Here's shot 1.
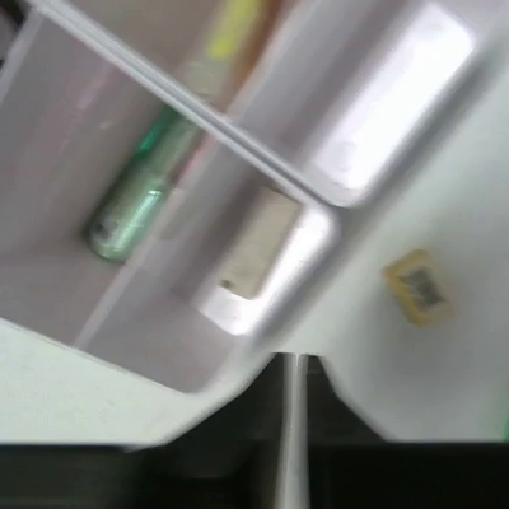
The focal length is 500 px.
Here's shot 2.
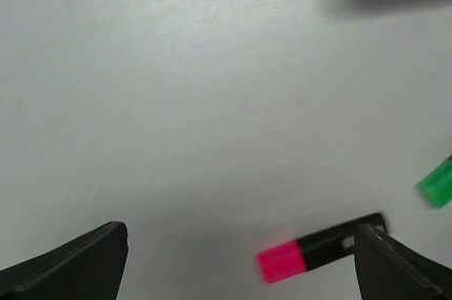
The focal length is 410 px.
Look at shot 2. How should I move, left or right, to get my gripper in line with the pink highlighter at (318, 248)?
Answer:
right
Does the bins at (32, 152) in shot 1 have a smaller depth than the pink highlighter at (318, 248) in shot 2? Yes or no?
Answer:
yes
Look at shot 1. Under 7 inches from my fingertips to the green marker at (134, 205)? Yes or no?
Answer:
yes
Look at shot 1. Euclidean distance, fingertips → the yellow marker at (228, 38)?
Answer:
4.0 inches
